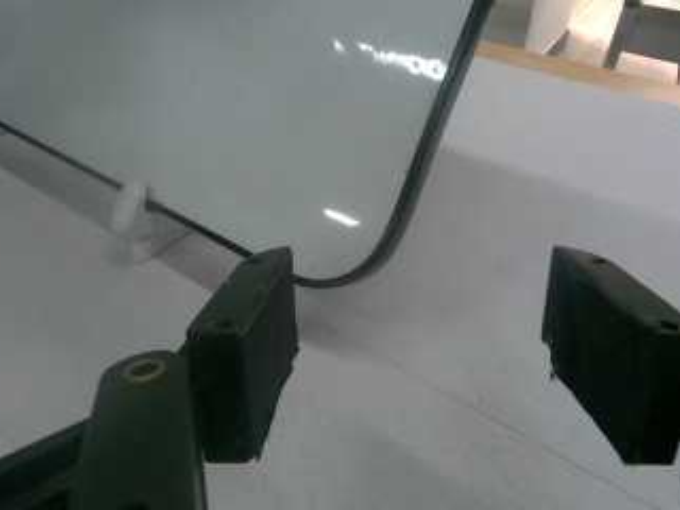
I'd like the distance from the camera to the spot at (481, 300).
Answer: 7.6 in
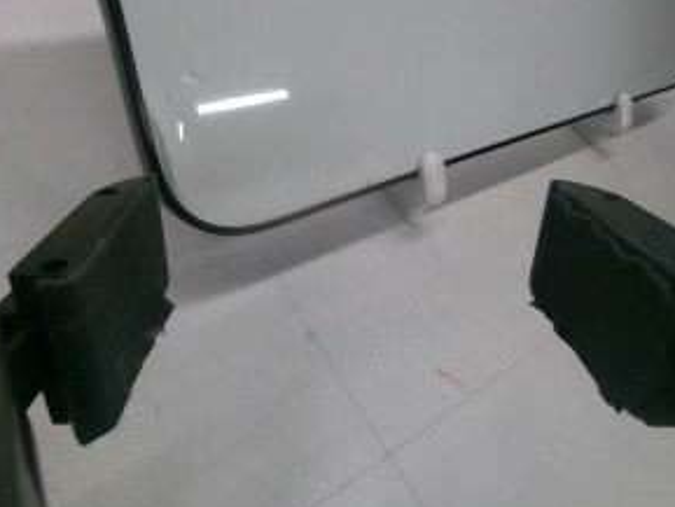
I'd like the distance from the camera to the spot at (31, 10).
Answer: 9.5 in
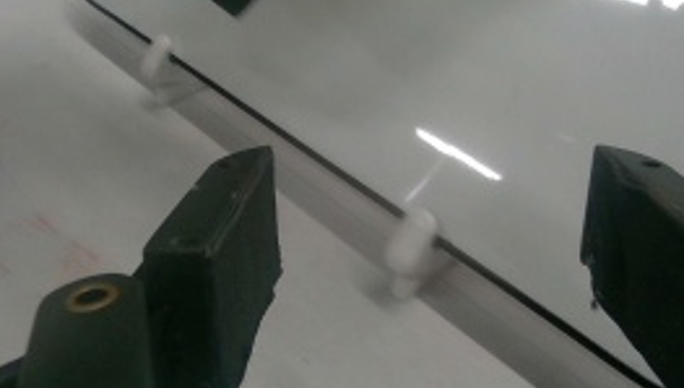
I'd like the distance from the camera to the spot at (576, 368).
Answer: 7.5 in
